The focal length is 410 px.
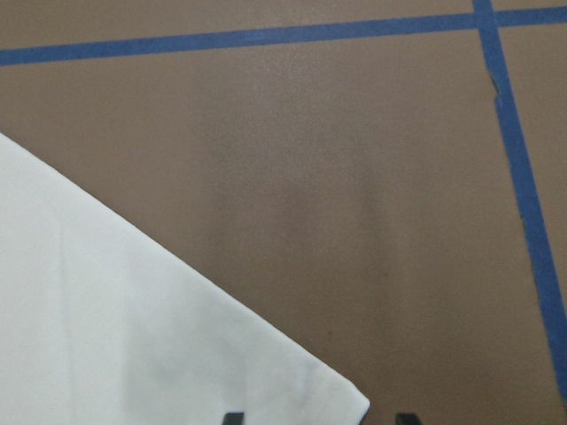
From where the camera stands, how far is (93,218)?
0.189m

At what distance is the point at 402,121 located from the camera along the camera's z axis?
0.197 metres

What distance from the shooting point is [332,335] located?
17.2cm

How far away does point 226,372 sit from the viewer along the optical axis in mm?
169

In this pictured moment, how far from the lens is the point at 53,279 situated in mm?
182

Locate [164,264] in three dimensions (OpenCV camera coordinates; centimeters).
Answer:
(-5.3, 2.4, 18.2)

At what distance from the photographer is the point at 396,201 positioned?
0.186 m

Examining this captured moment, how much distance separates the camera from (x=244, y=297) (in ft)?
0.584

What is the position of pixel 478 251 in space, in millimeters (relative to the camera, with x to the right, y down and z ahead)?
(85, 17, 178)

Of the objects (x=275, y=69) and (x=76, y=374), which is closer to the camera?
(x=76, y=374)

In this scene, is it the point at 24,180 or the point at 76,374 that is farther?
the point at 24,180

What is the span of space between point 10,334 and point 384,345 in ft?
0.528

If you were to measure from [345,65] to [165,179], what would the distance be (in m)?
0.106

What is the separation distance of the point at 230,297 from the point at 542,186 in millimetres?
148

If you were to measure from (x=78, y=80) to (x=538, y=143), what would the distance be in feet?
0.753

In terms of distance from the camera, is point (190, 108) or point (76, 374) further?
point (190, 108)

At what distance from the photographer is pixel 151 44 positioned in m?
0.216

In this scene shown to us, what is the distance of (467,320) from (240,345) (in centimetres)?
9.5

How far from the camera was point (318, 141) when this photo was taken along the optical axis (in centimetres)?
19.6

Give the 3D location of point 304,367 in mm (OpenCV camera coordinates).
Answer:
(8, 64, 167)

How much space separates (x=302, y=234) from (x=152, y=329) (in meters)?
0.076
